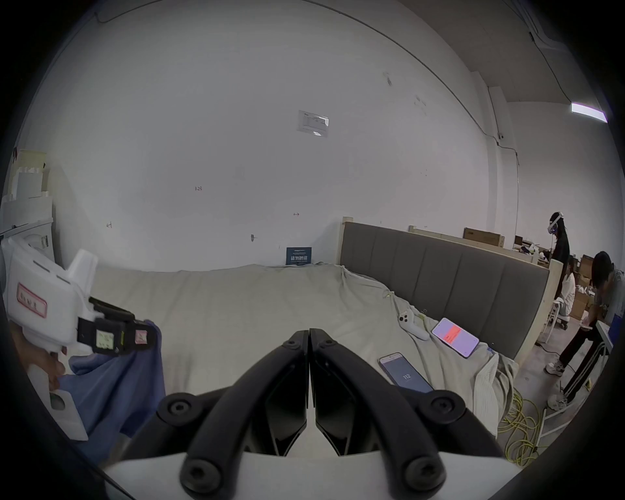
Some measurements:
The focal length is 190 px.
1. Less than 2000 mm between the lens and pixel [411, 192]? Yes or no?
Yes
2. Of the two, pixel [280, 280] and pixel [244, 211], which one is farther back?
pixel [244, 211]
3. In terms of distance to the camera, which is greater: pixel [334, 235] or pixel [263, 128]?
pixel [334, 235]
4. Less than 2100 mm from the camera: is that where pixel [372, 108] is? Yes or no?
Yes
